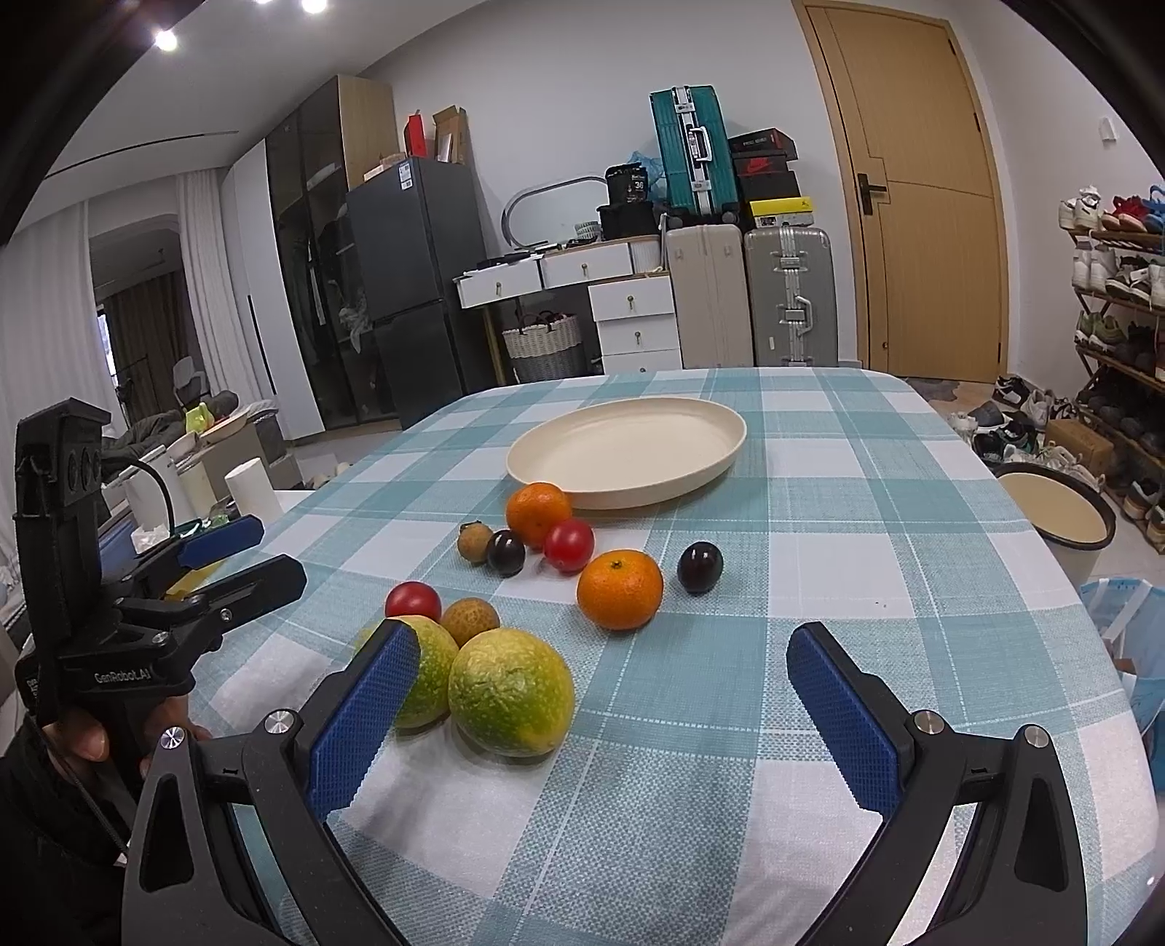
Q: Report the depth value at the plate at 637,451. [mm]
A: around 402 mm
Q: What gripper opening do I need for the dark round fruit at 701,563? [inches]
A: around 1.1 in
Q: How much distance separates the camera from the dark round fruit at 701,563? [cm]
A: around 22.5 cm
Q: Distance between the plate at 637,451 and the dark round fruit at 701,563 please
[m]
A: around 0.194 m
